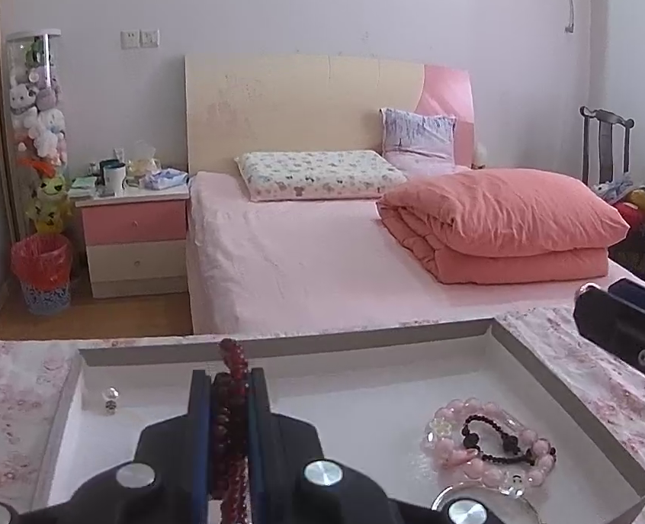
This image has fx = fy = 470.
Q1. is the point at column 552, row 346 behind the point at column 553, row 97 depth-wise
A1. no

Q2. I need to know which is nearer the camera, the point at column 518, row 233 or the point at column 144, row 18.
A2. the point at column 518, row 233

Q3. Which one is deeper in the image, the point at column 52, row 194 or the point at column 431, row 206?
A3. the point at column 52, row 194

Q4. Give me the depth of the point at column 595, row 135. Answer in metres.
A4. approx. 2.34 meters

